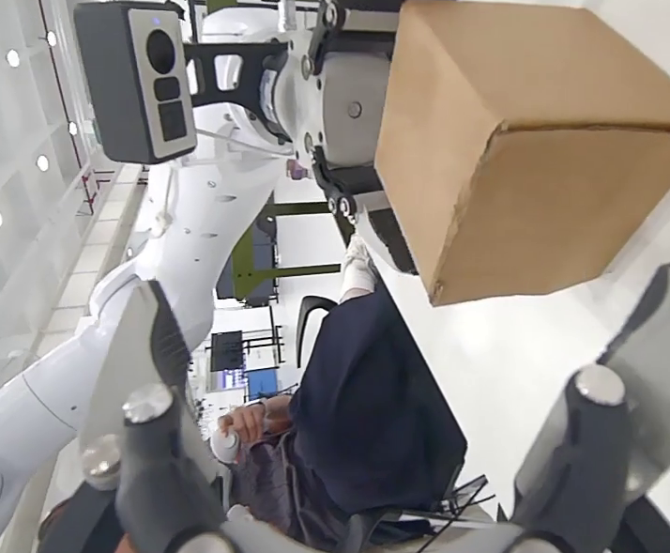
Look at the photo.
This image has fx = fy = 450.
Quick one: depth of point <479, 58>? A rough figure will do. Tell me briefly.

About 5 inches from the camera.

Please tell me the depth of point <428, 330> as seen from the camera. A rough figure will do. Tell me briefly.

It's roughly 15 inches from the lens.

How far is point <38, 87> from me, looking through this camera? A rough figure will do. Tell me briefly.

It's about 252 inches away.

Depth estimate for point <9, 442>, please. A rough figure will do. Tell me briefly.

That's 19 inches.

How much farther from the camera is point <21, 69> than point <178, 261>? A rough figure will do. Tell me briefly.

Roughly 223 inches.

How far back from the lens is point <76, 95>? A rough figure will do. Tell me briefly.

268 inches from the camera.

